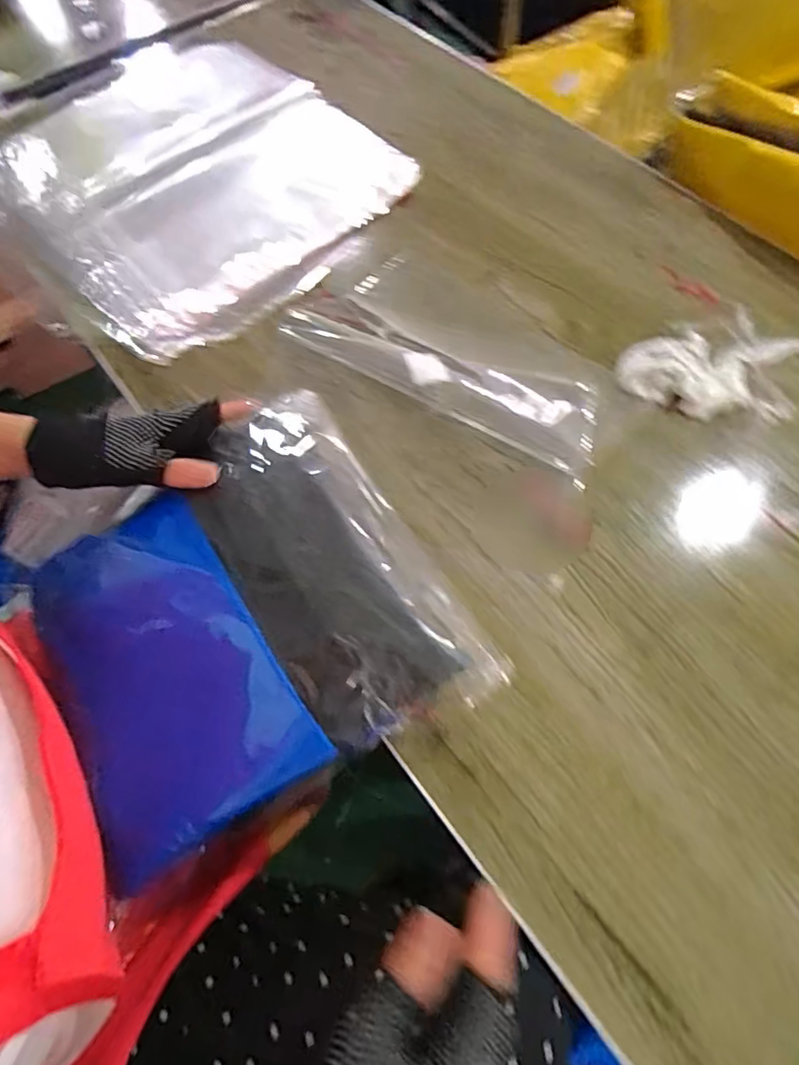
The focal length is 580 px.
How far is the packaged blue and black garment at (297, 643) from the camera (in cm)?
38.7
